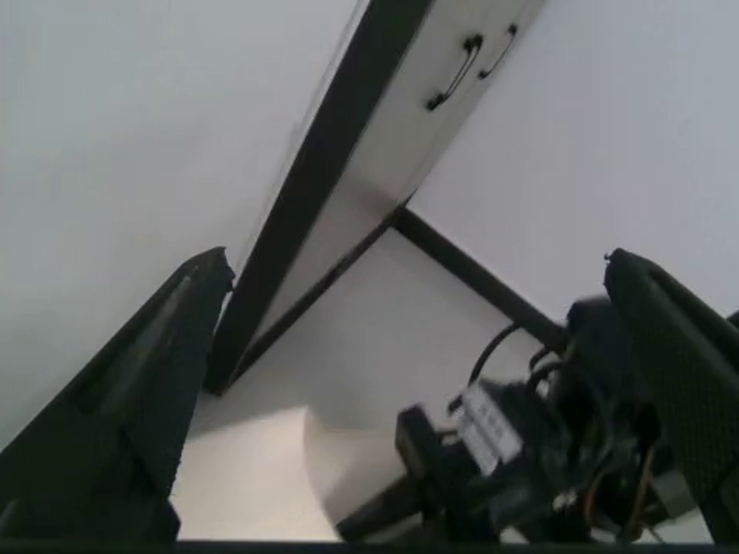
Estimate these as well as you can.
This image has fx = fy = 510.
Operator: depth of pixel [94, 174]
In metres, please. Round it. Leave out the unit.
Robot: 0.22
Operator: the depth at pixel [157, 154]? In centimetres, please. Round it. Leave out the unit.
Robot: 25
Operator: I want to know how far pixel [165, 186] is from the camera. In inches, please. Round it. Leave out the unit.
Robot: 11
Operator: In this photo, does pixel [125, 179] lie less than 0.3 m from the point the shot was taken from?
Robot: yes
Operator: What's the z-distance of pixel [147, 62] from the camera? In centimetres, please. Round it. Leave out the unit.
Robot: 22
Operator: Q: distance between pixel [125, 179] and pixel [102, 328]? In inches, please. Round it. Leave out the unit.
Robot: 4
